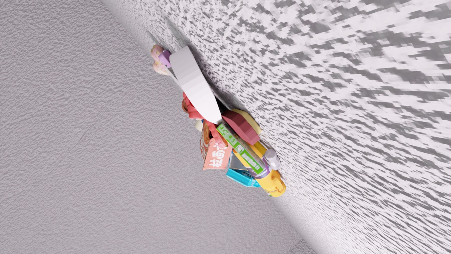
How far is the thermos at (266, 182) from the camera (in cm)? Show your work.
Edge pixels: (249, 145), (285, 189)
True size across the view ≈ 18.6 cm
Size in the image = √((285 − 249)² + (189 − 145)²) = 57 px
Focal length ≈ 320 px
Distance from the camera = focal length × true size ÷ size in the image = 320 × 18.6 ÷ 57 = 104.4 cm
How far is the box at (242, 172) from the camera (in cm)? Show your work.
Edge pixels: (231, 153), (260, 187)
True size across the view ≈ 16.1 cm
Size in the image = √((260 − 231)² + (187 − 153)²) = 45 px
Distance from the camera = focal length × true size ÷ size in the image = 320 × 16.1 ÷ 45 = 114.5 cm
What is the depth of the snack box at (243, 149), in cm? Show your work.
Edge pixels: (220, 124), (263, 171)
True size across the view ≈ 18.2 cm
Size in the image = √((263 − 220)² + (171 − 124)²) = 64 px
Distance from the camera = focal length × true size ÷ size in the image = 320 × 18.2 ÷ 64 = 91.0 cm
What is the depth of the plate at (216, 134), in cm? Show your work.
Edge pixels: (202, 119), (219, 148)
True size across the view ≈ 14.5 cm
Size in the image = √((219 − 202)² + (148 − 119)²) = 34 px
Distance from the camera = focal length × true size ÷ size in the image = 320 × 14.5 ÷ 34 = 136.5 cm
